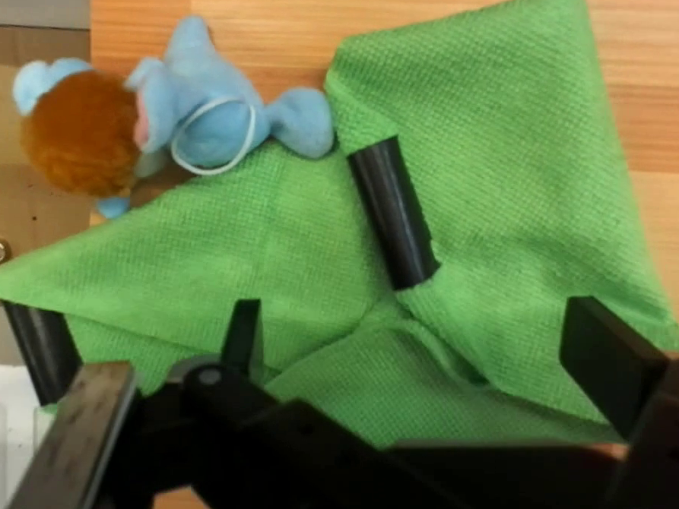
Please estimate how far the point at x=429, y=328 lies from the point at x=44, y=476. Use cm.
about 13.1 cm
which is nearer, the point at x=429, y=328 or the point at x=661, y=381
the point at x=661, y=381
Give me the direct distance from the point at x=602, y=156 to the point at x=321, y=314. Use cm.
about 10.5 cm
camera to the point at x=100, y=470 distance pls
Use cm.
about 8.6 cm
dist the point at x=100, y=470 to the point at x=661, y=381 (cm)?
about 10.6 cm
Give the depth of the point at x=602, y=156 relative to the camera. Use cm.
about 17.9 cm
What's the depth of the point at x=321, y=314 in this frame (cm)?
about 19.7 cm
